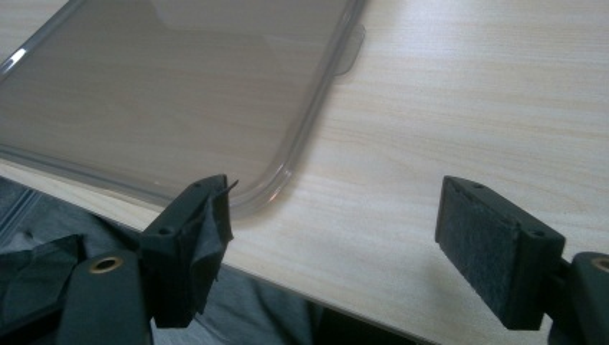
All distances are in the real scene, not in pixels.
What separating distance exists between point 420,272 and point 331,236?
0.039 meters

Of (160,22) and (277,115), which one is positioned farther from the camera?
(160,22)

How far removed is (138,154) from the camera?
0.196 metres

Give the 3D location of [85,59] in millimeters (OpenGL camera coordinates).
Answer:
(-192, 99, -272)

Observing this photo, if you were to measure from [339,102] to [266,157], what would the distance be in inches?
2.04

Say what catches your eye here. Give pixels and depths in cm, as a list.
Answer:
- lid [165,92]: 22.0 cm

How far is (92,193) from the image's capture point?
0.620 feet

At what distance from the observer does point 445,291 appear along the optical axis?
118 mm

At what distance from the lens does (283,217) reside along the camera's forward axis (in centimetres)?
15.0

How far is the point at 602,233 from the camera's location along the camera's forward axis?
0.115 metres

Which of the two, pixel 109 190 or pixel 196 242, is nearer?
pixel 196 242

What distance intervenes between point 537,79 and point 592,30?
4.2 centimetres

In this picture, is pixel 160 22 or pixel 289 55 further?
pixel 160 22

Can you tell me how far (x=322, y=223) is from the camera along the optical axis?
0.144 meters

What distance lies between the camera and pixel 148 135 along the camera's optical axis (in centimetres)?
20.2

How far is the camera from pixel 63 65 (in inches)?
10.87

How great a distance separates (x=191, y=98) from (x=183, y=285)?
0.553ft

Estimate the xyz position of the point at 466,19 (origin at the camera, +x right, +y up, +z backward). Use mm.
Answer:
(97, 92, -186)
